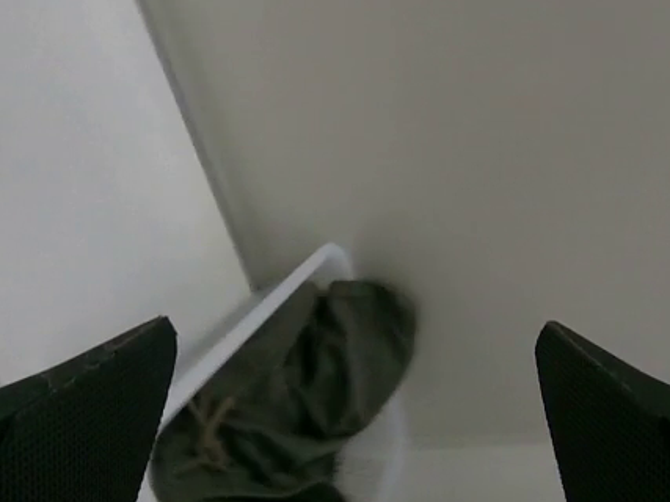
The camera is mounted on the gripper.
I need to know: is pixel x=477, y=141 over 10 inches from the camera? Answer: Yes.
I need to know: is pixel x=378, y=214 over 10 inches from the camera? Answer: Yes.
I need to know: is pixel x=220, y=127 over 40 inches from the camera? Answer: No.
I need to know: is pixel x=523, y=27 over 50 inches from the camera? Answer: No.
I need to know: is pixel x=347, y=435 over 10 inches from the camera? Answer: Yes.
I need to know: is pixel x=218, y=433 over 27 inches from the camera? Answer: No.
